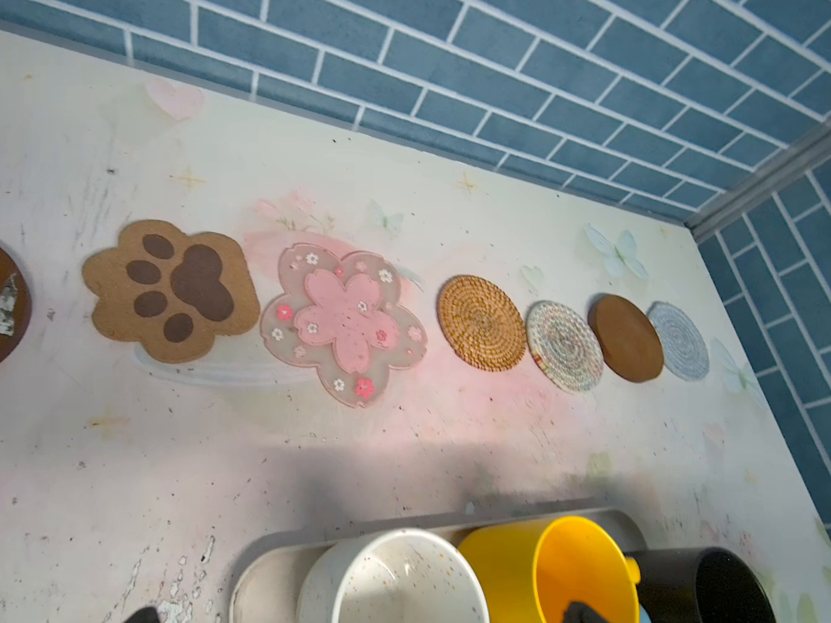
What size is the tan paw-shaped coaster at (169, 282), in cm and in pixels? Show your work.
Real size ≈ 11.9 cm
Opposite edges: (146, 220), (191, 360)
Size in the image = √((191 - 146)² + (360 - 220)²) = 147 px
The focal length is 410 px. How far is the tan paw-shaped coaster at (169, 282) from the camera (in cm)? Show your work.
Distance from the camera = focal length · real size / size in the image = 410 · 11.9 / 147 = 33.2 cm
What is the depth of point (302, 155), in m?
0.423
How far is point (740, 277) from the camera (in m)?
0.668
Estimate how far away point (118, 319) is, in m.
0.298
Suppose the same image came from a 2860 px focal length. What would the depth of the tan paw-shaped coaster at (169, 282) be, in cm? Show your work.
Distance from the camera = focal length · real size / size in the image = 2860 · 11.9 / 147 = 231.5 cm
